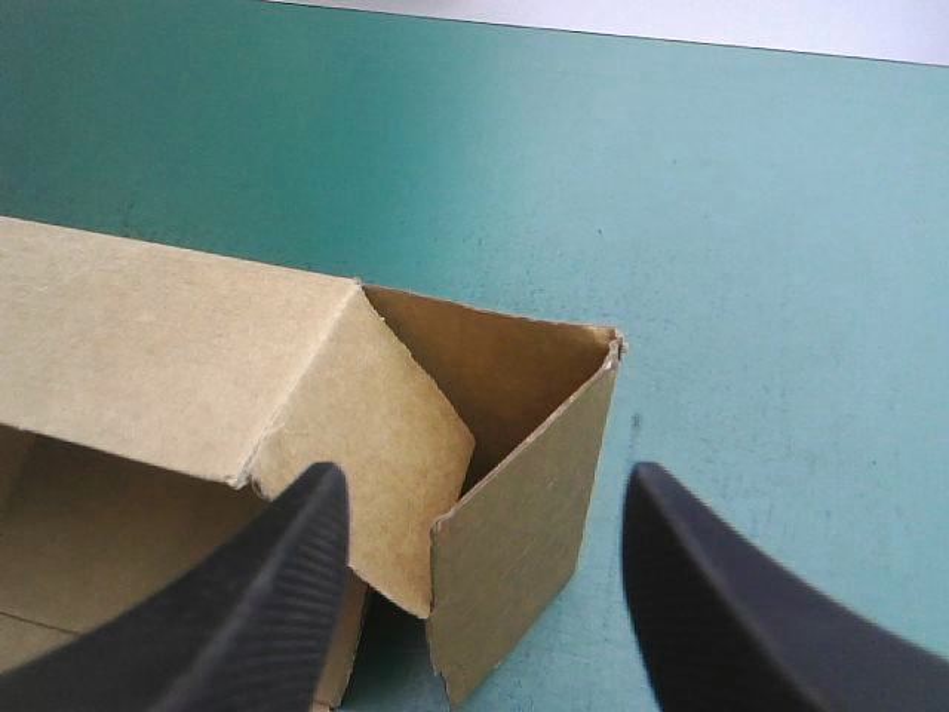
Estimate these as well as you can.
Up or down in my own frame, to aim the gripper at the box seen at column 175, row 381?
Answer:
It's down in the gripper's frame.
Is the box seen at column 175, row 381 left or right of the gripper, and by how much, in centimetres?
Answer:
Best guess: 9.5 centimetres to the left.
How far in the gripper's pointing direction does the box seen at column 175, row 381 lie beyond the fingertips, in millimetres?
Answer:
The box seen at column 175, row 381: 107 millimetres.
